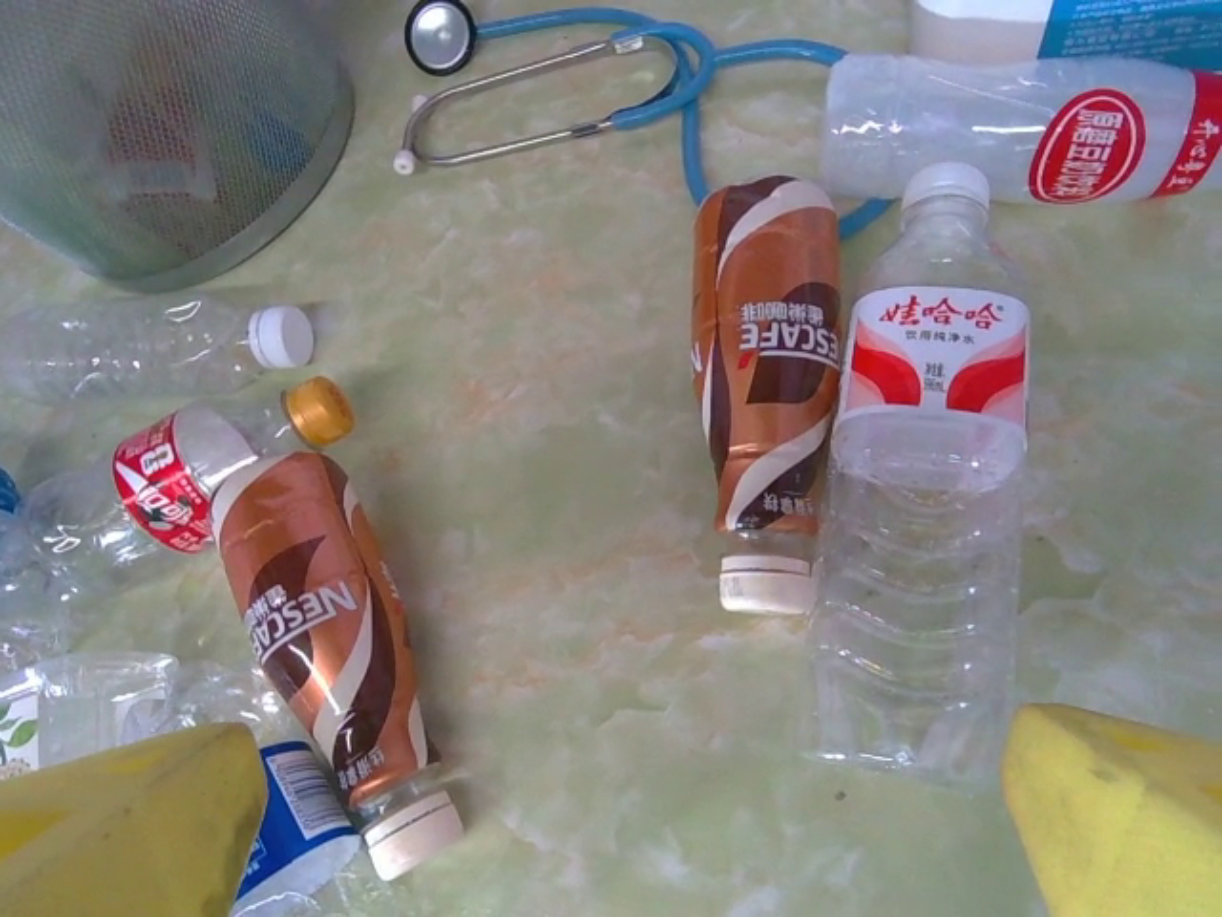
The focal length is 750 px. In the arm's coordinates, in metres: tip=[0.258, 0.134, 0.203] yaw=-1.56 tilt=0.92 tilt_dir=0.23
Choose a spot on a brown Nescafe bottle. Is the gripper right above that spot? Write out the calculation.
Brown Nescafe bottle: at (768, 365)
Going straight down, the gripper lands at: (780, 792)
Error right in the image ≈ 0.017 m
Error up in the image ≈ 0.137 m
Image right, in the arm's axes = (cos(yaw), sin(yaw)) = (cos(-1.56), sin(-1.56)) = (0.011, -1.000)
Image up, in the arm's axes = (-sin(yaw), cos(yaw)) = (1.000, 0.011)
Move = error right × image right + error up × image up = 0.017 × (0.011, -1.000) + 0.137 × (1.000, 0.011) = (0.137, -0.015) m
Goal = tip + move = (0.258, 0.134) + (0.137, -0.015) = (0.395, 0.119) m
Distance to move = √(0.137² + (-0.015)²) = 0.138 m
Lined up (within 0.02 m)? 0.138 ≥ 0.02, so no
